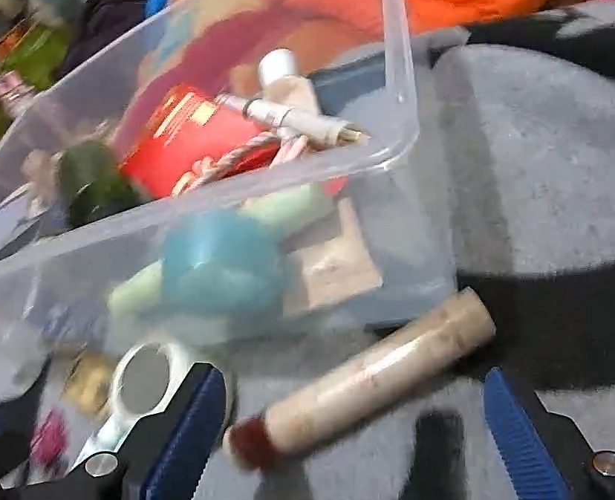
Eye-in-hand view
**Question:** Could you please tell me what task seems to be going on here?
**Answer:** Picking up a cylindrical object

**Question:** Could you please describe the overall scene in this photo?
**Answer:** A see-through plastic container holding assorted small items, including a red packet and a teal object, sits on a grey and black patterned fabric. In front of it lies a beige cylindrical object with a dark red end, between two dark gripper fingers. A white ring-shaped roll and other small items are at the lower left.

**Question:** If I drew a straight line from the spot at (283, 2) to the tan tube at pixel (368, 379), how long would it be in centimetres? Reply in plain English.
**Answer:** The tan tube at pixel (368, 379) lies at a distance from the spot at (283, 2) of about 17.7 cm.

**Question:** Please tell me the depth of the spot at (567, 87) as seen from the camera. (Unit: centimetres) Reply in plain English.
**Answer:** The spot at (567, 87) is at a depth of 14.0 cm.

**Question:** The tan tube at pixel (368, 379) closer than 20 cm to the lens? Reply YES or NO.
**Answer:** YES.

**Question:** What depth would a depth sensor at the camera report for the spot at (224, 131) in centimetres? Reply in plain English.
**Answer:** From where the picture was taken, the spot at (224, 131) is about 19.8 cm away.

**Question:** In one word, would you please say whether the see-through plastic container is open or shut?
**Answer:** Open

